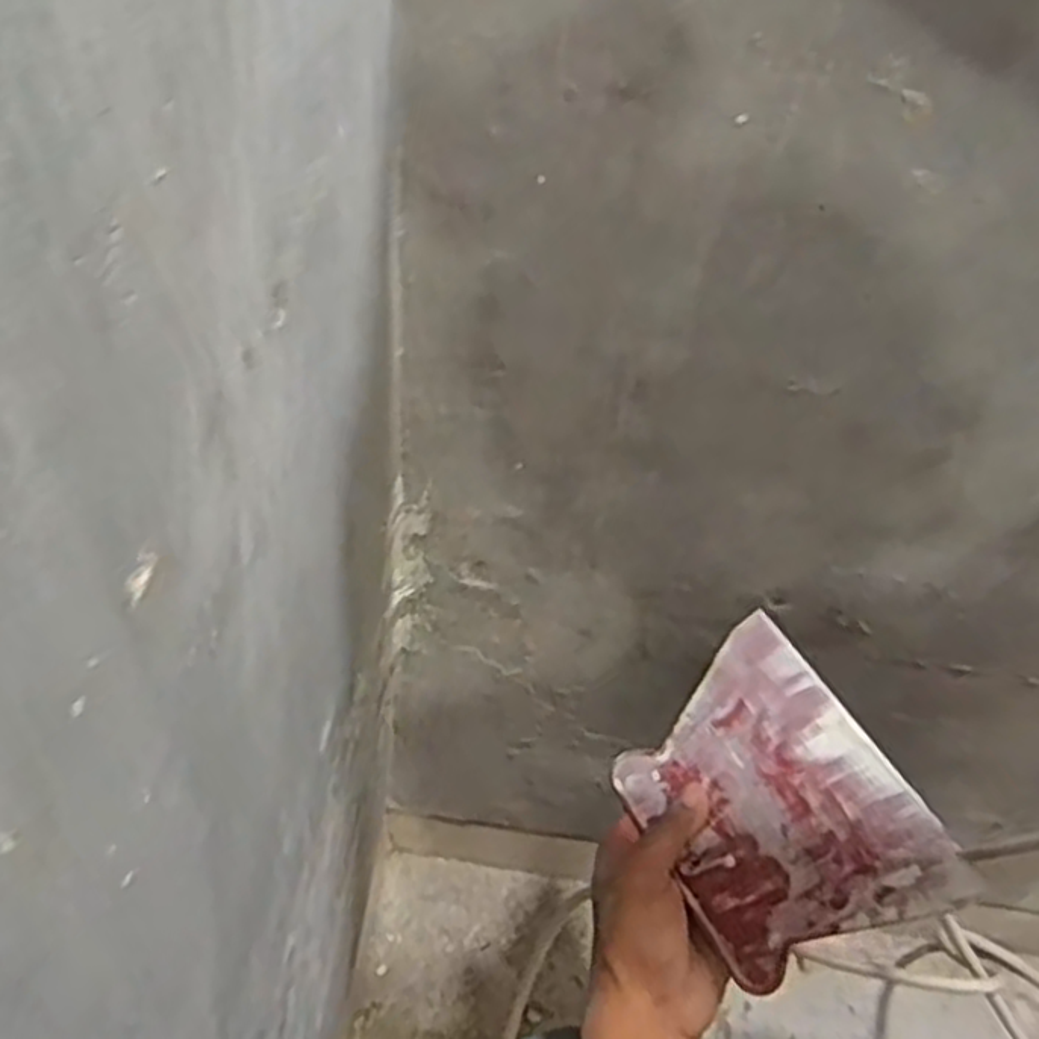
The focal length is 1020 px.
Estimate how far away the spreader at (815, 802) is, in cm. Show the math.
Edge pixels: (744, 617), (942, 912)
Physical span ≈ 18.2 cm
Span in the image = √((942 - 744)² + (912 - 617)²) = 355 px
Depth = focal length × physical span / span in the image = 1020 × 18.2 / 355 = 52.3 cm
